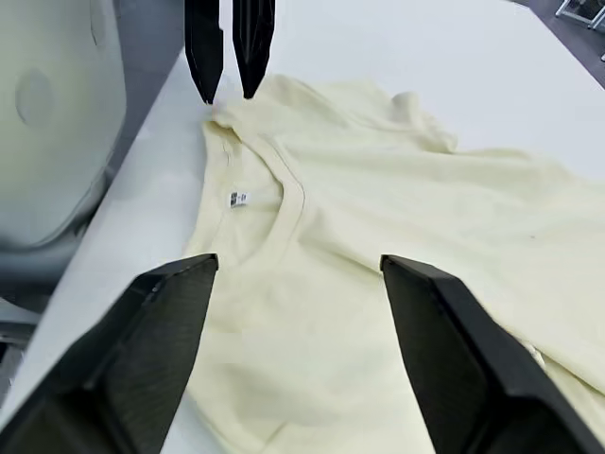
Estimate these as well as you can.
Ranking the spot at (x=491, y=259) and the spot at (x=428, y=285) by depth, the farther comes out as the spot at (x=491, y=259).
Ranking the spot at (x=598, y=357) and the spot at (x=591, y=235) by depth, the farther comes out as the spot at (x=591, y=235).
In this image, the depth of the spot at (x=353, y=235) is roughly twenty-three centimetres.
The spot at (x=280, y=271) is at a depth of twenty-one centimetres.
